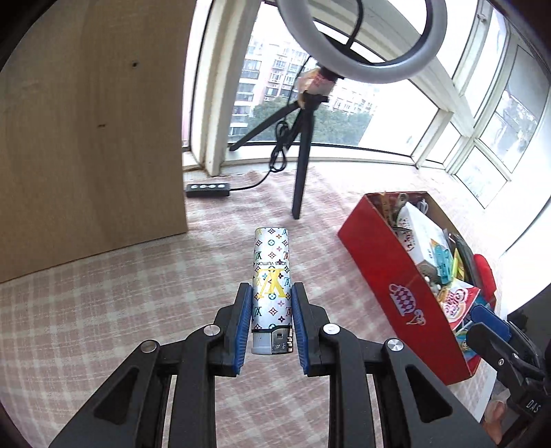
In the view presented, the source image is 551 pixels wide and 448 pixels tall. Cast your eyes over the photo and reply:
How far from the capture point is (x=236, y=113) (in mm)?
343

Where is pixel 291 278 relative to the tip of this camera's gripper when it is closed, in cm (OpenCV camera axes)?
(2.5, 2.0, 12.9)

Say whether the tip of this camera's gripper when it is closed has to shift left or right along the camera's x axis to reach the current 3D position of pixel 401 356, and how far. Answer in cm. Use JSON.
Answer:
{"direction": "right", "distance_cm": 4.7}

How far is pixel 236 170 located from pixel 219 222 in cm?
13.1

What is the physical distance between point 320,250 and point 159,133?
0.832 feet

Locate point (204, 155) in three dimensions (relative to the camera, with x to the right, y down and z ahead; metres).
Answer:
(-0.114, -0.132, 0.326)

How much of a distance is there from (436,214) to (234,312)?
46.6cm

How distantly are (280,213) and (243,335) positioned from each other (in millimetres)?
252

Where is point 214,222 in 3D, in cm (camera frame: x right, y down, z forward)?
(-8.0, -1.7, 28.4)

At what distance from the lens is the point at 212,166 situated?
0.329 metres

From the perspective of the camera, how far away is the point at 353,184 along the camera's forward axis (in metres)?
0.455

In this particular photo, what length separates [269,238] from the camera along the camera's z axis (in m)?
0.136

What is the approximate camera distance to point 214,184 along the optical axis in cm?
31.2

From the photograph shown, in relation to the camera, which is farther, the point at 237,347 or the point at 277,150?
the point at 277,150

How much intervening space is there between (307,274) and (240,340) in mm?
199

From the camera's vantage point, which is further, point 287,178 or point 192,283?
point 287,178

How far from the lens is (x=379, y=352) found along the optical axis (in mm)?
66

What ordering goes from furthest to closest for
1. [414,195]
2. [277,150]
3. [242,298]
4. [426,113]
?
[426,113] → [414,195] → [277,150] → [242,298]

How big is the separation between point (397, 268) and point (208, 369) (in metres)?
0.247

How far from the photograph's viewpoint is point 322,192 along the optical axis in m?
0.394

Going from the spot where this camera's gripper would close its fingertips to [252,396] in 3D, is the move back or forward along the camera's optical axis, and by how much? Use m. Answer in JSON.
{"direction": "forward", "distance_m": 0.030}

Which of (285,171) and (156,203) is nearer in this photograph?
(156,203)

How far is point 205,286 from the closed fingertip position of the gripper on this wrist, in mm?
122

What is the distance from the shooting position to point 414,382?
4.7 centimetres

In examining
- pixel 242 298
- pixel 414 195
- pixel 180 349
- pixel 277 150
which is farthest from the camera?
pixel 414 195

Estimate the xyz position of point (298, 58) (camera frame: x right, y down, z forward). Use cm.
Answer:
(5.0, -32.7, 29.1)

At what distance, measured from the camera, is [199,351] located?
2.55 inches
